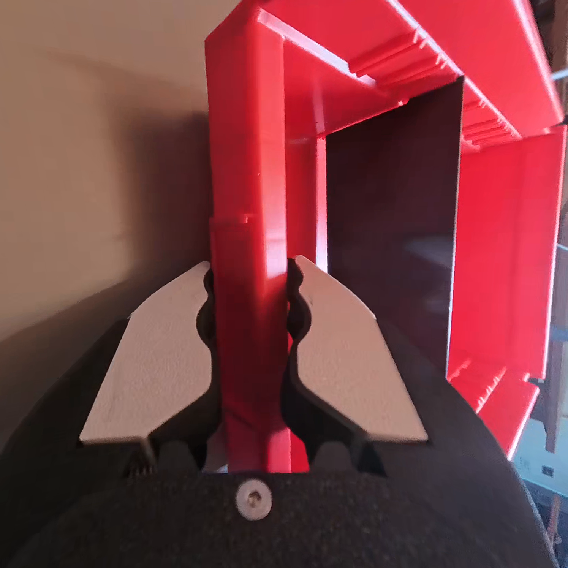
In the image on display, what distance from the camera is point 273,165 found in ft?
0.335

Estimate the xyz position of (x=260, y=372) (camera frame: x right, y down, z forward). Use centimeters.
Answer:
(-0.9, 3.2, 11.0)

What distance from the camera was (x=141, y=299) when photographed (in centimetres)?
12.7

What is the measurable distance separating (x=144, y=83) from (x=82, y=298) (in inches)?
3.61

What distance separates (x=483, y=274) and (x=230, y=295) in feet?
0.950

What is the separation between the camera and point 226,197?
0.358 ft

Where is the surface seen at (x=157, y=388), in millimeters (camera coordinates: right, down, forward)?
(-30, 25, 69)

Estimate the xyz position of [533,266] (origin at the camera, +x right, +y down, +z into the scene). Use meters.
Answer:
(0.214, -0.015, 0.291)

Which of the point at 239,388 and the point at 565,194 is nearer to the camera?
the point at 239,388

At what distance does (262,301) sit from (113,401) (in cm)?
5.5

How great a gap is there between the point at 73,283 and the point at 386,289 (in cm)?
15.6

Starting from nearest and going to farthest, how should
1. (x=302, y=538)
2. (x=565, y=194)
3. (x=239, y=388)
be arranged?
(x=302, y=538) < (x=239, y=388) < (x=565, y=194)

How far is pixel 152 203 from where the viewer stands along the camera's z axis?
0.419 feet

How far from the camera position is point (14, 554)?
0.139 ft

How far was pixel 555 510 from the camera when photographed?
253.4 centimetres

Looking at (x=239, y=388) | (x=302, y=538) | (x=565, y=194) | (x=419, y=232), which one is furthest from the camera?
(x=565, y=194)

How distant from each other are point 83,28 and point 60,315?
0.105 metres

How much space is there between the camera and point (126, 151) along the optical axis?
0.118 metres

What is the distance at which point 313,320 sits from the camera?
94mm

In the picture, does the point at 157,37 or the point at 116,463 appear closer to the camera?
the point at 116,463

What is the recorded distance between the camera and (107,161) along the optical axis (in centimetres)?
11.3

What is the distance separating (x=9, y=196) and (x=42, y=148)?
0.066 ft

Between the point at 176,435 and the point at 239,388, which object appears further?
the point at 239,388
